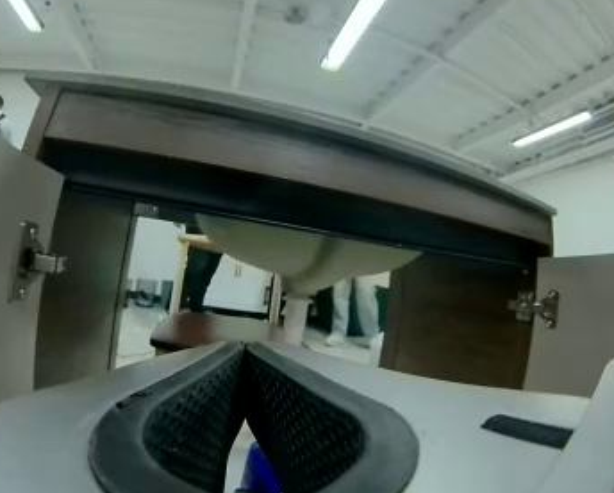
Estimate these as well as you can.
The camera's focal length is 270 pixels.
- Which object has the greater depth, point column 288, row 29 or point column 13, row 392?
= point column 288, row 29
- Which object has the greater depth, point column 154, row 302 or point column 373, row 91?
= point column 373, row 91
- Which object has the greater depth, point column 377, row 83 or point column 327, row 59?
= point column 377, row 83
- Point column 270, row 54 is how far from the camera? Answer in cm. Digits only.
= 241
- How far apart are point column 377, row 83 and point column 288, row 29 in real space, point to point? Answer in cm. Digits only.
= 126
